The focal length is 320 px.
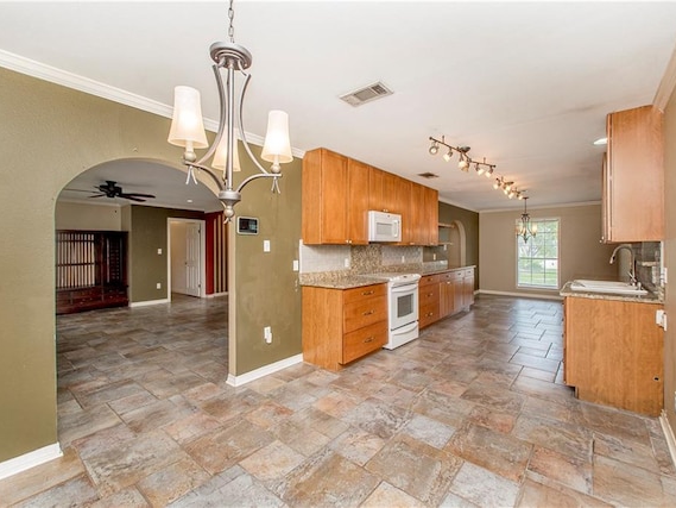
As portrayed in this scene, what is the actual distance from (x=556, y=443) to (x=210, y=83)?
3348 millimetres

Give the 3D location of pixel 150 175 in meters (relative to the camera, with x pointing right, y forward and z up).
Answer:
(-2.87, 4.96, 1.20)

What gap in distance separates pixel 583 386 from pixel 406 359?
1.66 meters

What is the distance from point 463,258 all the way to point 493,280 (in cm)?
132

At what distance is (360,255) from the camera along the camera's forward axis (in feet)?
16.0

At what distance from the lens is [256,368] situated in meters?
3.29

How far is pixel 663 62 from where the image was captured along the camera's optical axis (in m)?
1.95

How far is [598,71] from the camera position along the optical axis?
2082mm

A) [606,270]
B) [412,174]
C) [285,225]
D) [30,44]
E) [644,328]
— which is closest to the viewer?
[30,44]

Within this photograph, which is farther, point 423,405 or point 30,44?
point 423,405

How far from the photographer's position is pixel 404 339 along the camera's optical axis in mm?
4377

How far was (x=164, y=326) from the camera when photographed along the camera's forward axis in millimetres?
5502

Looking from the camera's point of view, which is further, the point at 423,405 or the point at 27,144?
the point at 423,405

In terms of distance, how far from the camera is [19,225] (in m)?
1.97

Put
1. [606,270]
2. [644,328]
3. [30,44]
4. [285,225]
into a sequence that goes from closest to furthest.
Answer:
[30,44], [644,328], [285,225], [606,270]

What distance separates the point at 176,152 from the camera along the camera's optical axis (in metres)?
2.63

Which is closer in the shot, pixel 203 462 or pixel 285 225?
pixel 203 462

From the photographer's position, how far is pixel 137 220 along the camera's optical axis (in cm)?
750

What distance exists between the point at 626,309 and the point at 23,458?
170 inches

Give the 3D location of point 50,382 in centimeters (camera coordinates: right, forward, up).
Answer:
(-184, 208, -82)

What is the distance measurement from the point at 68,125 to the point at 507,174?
5.18 meters

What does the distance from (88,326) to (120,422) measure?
3.92 metres

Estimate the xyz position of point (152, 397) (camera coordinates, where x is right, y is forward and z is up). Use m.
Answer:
(-1.64, 2.87, -1.27)
